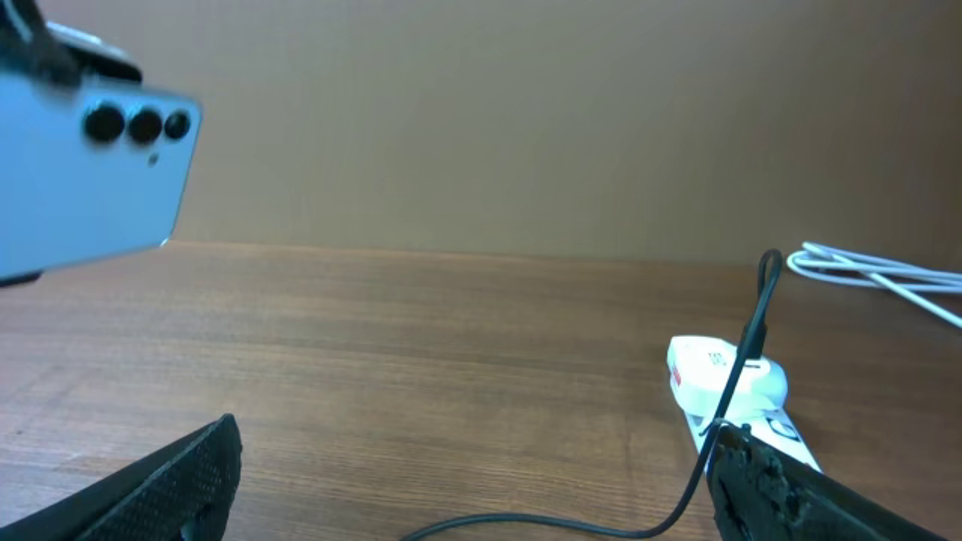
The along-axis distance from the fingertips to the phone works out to four inches.
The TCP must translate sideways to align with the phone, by five inches to the left.
